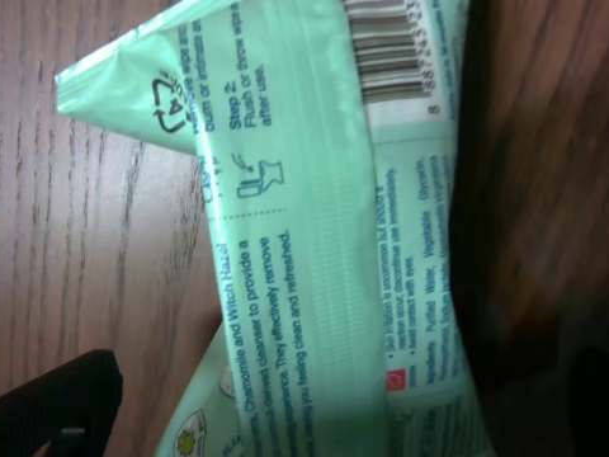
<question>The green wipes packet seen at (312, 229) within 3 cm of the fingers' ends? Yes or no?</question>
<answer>No</answer>
